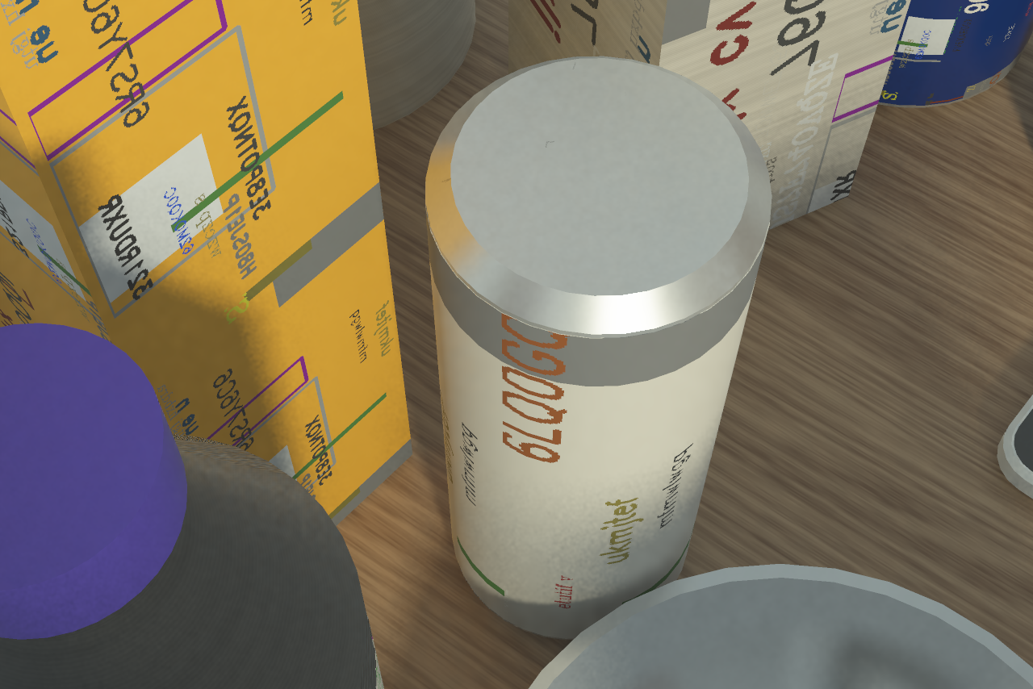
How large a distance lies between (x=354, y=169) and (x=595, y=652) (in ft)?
0.359

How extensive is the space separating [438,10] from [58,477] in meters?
0.256

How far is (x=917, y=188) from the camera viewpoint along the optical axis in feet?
1.291

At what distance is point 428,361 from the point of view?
366 millimetres

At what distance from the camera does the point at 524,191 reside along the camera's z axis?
22.6cm

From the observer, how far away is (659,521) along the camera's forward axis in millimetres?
283

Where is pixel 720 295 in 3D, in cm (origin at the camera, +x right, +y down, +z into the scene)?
(3.0, -0.7, 22.1)

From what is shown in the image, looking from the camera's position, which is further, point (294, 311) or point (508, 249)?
point (294, 311)

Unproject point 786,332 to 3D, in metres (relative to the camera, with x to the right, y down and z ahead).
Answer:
(0.066, -0.003, 0.370)

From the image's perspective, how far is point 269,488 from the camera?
7.72 inches

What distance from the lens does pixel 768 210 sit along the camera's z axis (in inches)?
9.00

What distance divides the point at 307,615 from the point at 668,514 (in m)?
0.111

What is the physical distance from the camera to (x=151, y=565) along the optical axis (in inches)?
6.14

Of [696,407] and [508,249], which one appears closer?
[508,249]

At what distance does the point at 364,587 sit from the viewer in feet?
1.101

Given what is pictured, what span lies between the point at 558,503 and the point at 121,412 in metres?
0.125

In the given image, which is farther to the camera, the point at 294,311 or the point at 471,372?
the point at 294,311
